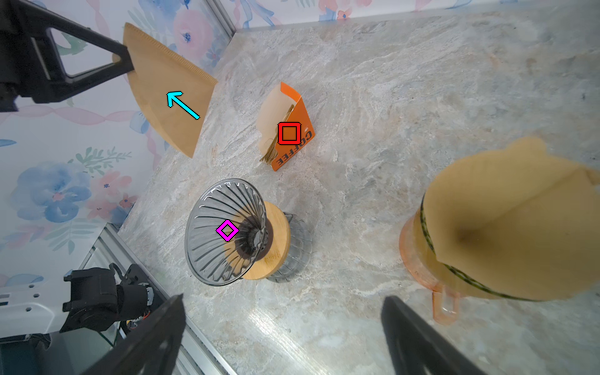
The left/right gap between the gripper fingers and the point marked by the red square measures 1.3 cm to the right.
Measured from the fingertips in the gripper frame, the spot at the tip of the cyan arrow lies 12.6 cm to the left, 6.9 cm up and 19.4 cm forward.
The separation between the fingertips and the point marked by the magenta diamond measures 20.7 cm.
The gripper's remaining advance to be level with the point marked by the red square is 31.1 cm.
